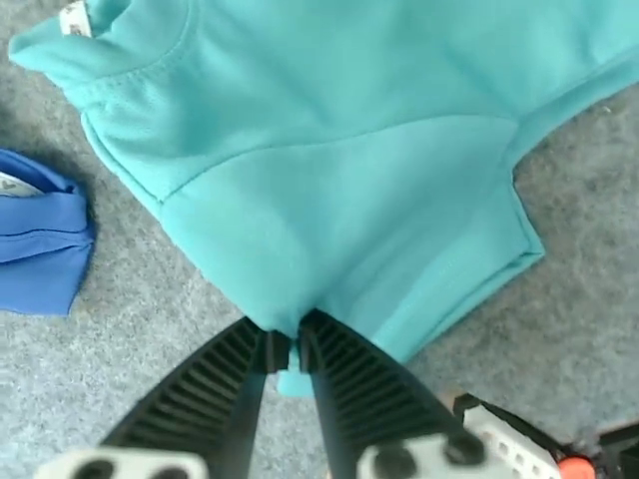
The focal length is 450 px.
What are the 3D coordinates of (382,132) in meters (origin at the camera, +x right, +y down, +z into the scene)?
(0.024, -0.040, 0.165)

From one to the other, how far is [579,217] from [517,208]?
0.117 ft

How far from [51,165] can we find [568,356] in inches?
10.65

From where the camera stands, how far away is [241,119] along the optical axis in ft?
0.526

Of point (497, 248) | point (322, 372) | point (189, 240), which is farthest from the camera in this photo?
point (497, 248)

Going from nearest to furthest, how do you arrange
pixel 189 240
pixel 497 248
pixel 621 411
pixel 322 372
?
pixel 322 372 → pixel 189 240 → pixel 497 248 → pixel 621 411

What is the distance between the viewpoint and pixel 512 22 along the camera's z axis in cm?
17.1

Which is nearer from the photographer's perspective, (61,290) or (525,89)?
(525,89)

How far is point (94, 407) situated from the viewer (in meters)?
0.251

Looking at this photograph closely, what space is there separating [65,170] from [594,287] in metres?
0.260

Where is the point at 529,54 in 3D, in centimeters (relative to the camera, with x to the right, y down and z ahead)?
(8.1, -7.2, 17.3)

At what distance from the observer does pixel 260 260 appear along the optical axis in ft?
0.472

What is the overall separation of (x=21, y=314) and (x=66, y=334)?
2.6cm

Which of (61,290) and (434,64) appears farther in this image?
(61,290)

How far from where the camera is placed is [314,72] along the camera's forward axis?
6.49 inches

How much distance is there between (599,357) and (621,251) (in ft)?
0.181

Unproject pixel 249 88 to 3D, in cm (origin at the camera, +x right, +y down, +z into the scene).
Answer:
(-2.5, -5.5, 16.3)

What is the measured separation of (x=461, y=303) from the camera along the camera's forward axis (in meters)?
0.200

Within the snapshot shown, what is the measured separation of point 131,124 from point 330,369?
111 millimetres

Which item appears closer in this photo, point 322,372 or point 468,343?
point 322,372

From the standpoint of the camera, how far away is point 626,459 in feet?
0.756

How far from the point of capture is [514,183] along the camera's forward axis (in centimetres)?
20.5

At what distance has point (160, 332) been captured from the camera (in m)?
0.237
